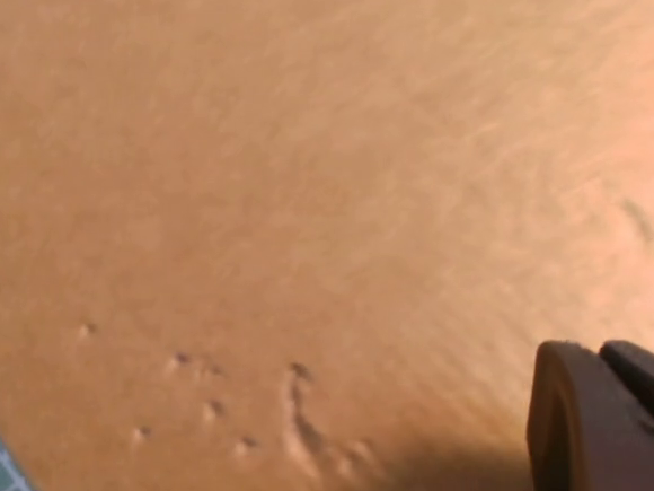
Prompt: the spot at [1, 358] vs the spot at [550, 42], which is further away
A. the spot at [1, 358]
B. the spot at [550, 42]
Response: B

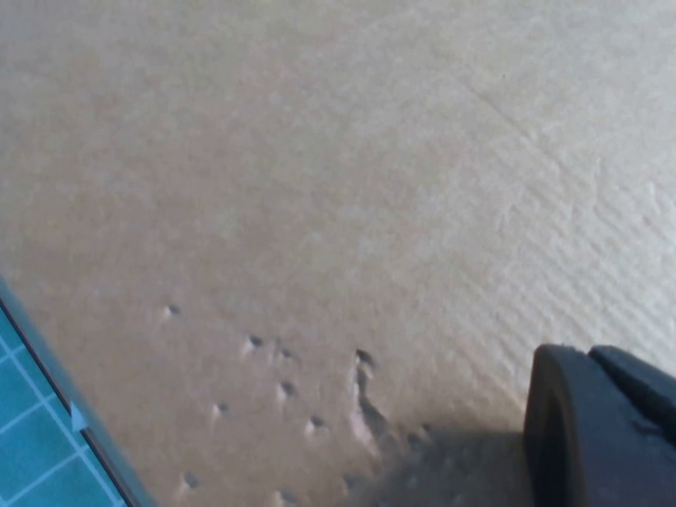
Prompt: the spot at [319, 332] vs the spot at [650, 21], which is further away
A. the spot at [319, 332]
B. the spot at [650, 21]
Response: B

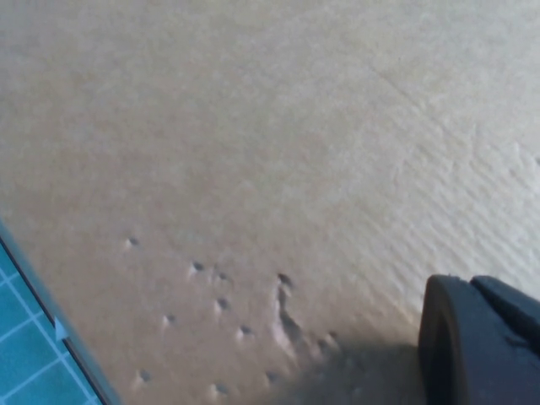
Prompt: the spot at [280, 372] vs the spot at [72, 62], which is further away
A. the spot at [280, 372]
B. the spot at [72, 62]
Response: B

